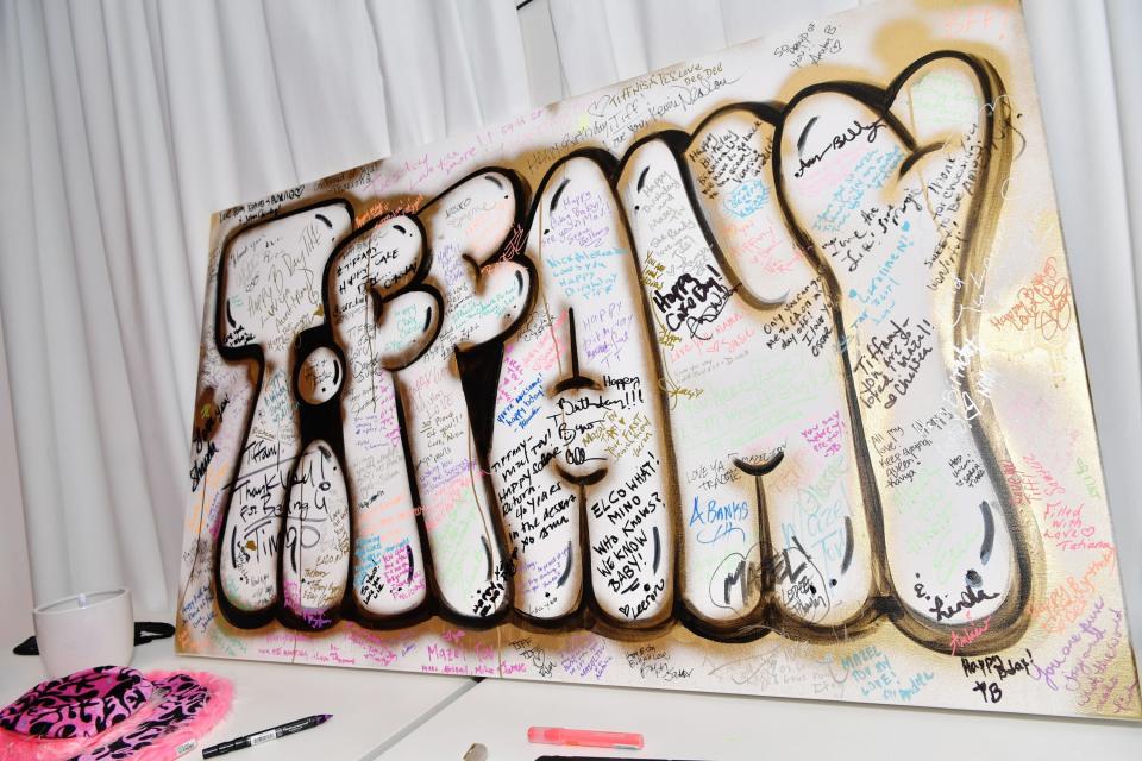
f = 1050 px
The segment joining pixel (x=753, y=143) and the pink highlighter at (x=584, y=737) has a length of 0.73 metres.
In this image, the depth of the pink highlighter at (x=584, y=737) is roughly 1.14 metres.
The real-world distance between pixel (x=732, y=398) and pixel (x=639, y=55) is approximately 0.64 metres.
